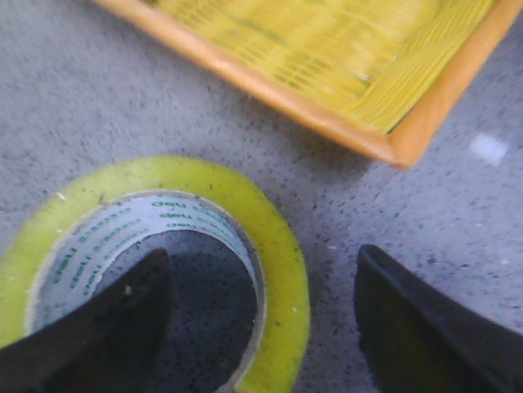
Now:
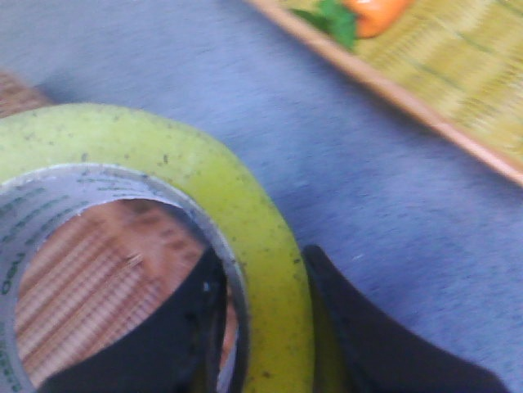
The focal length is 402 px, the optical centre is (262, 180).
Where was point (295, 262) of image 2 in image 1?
moved
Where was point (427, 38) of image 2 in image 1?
out of view
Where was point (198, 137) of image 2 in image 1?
moved
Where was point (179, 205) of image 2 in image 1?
moved
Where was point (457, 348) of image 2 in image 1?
hidden
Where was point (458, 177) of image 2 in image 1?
[273, 145]
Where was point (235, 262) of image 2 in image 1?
moved
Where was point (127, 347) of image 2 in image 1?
on the gripper
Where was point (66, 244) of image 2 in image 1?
out of view
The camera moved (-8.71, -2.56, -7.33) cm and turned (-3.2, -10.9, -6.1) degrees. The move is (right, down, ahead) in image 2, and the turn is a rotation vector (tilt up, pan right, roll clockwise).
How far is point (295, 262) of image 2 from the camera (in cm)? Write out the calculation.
Same point in image 1: it moved, so can't triangulate
Depth by eye ~ 9.7 cm
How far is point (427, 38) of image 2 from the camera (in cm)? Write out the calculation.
Same point in image 1: out of view, so can't triangulate
Depth by eye ~ 31.5 cm
